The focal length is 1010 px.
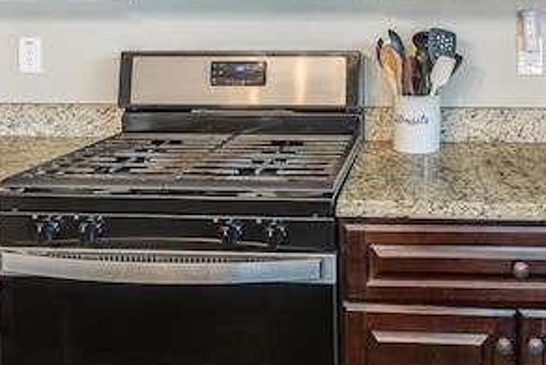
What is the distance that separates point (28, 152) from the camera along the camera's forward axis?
2.43 metres

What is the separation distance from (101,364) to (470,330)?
681 millimetres

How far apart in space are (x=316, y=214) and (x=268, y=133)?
0.73 m

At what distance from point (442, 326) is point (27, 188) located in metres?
0.81

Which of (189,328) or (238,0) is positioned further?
(238,0)

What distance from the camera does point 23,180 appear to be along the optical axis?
75.3 inches

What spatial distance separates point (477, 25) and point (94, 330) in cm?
130

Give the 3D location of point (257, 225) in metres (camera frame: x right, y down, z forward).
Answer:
(-0.03, 0.08, 1.86)

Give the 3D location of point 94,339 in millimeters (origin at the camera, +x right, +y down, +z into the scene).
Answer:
(-337, 297, 1899)

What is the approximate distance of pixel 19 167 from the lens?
219cm

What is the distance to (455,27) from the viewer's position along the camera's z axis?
2616 mm

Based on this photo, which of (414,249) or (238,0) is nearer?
(414,249)

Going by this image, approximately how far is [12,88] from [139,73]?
37cm

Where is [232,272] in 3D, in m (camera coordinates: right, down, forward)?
(-0.07, 0.16, 1.83)

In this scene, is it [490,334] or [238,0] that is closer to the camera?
[490,334]

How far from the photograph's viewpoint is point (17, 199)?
1.87 m

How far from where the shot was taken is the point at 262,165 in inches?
82.1

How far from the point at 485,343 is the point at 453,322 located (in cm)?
7

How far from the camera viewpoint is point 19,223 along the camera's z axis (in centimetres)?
188

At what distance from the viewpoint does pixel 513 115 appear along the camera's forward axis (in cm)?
264

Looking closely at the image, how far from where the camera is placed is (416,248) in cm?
189
